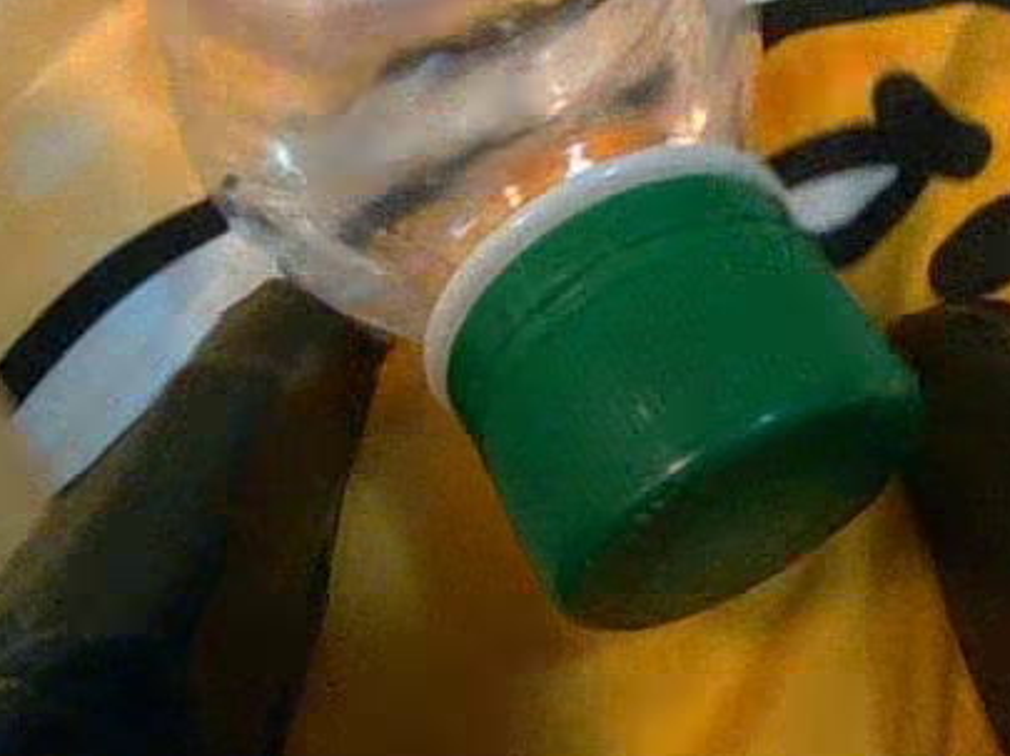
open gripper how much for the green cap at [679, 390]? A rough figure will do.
3 cm
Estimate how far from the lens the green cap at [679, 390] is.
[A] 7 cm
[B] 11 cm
[A]
